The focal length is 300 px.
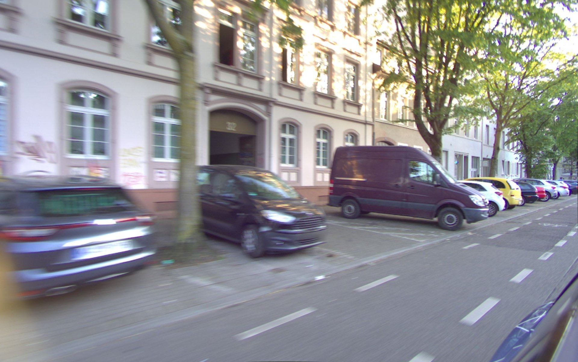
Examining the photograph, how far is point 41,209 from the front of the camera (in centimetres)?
312

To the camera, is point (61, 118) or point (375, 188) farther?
point (375, 188)

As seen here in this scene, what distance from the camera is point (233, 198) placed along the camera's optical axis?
5968mm

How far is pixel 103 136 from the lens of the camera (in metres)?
9.30

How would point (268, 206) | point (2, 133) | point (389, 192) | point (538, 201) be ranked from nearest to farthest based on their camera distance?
point (268, 206), point (2, 133), point (389, 192), point (538, 201)

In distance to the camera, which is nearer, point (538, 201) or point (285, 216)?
point (285, 216)

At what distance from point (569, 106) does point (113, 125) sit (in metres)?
33.8

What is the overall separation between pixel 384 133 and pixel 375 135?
1.07m

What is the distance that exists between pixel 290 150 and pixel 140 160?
6.84 meters

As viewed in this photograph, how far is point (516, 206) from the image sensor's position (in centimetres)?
1595

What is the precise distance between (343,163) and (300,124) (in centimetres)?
345

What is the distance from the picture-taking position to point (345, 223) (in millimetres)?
9371

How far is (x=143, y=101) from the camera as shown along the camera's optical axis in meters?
9.40

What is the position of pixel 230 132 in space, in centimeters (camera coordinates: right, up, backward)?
(-269, 212, -1470)

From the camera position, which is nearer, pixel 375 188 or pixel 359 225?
pixel 359 225

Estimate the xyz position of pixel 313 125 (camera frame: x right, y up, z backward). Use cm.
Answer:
(135, 239, -1418)

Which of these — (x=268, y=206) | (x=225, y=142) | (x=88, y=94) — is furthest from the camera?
(x=225, y=142)

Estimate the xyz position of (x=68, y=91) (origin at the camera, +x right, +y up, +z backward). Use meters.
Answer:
(-6.21, 2.36, -8.56)

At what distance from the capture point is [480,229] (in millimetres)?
9263

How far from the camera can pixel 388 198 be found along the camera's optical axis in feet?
33.2

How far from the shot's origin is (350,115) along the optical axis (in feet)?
51.9

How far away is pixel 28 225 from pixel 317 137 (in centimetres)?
1261

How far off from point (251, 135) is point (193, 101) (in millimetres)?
7354
